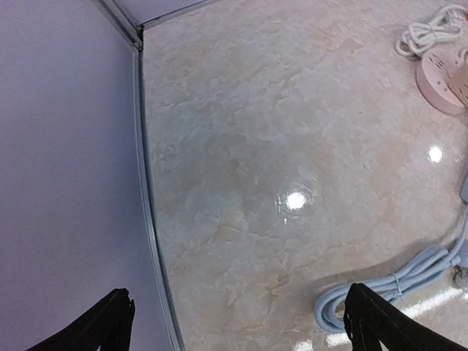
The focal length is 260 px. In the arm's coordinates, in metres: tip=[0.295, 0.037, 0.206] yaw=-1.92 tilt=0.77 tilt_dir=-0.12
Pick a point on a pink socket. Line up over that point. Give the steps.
Pink socket: pixel (437, 66)
Where the gripper would land: (274, 267)
Gap right in the picture ≈ 0.258 m
Gap up in the picture ≈ 0.238 m
Picture right, in the arm's axes = (cos(yaw), sin(yaw)) = (cos(-1.92), sin(-1.92)) = (-0.342, -0.940)
Picture up, in the arm's axes = (-sin(yaw), cos(yaw)) = (0.940, -0.342)
Move = gap right × picture right + gap up × picture up = 0.258 × (-0.342, -0.940) + 0.238 × (0.940, -0.342) = (0.135, -0.324) m
Target = tip + move = (0.295, 0.037) + (0.135, -0.324) = (0.430, -0.287) m
Length of the move = √(0.135² + (-0.324)²) = 0.351 m
Lined up to begin with (within 0.02 m)? 0.351 ≥ 0.02, so no
